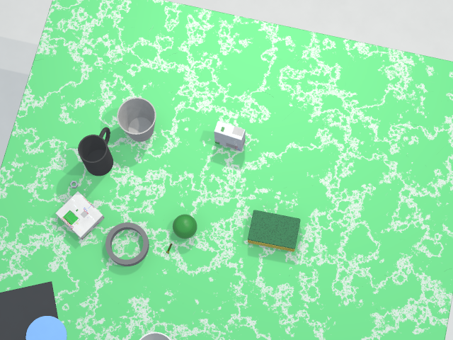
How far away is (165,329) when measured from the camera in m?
2.299

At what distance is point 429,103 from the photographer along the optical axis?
243.7 centimetres

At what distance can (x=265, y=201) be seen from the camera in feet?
7.798

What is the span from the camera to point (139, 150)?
95.10 inches

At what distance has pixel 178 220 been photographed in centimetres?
231.5

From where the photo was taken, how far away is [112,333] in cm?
229.8

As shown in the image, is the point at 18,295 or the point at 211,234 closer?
the point at 18,295

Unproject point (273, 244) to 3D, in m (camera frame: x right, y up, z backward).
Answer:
(0.107, -0.168, -2.310)

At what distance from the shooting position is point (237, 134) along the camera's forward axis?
2328 mm

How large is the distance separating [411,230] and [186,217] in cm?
52.2

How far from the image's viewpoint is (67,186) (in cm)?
239.4

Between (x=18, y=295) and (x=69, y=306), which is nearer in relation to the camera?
(x=18, y=295)

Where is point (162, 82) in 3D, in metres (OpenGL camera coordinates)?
(-0.155, 0.212, -2.462)

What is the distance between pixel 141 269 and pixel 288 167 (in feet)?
1.378

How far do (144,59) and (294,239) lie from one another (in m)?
0.581

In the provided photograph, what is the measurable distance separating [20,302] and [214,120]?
0.636 meters
